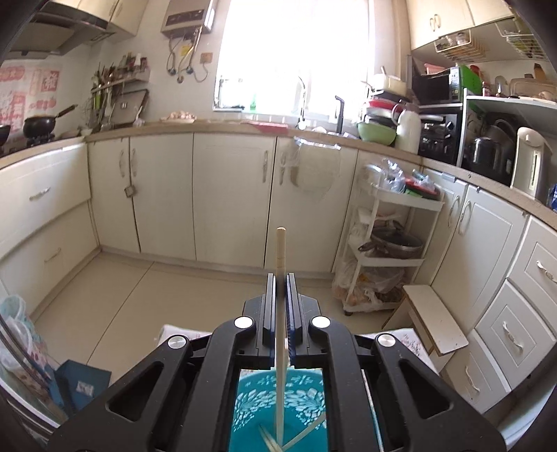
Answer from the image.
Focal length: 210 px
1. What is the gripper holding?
A thin, light-coloured stick
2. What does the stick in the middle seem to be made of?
Wood
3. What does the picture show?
A robot gripper holds a thin stick upright above a teal container in a kitchen with white cabinets.
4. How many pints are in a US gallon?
Eight pints
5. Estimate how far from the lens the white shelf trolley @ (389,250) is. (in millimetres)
807 millimetres
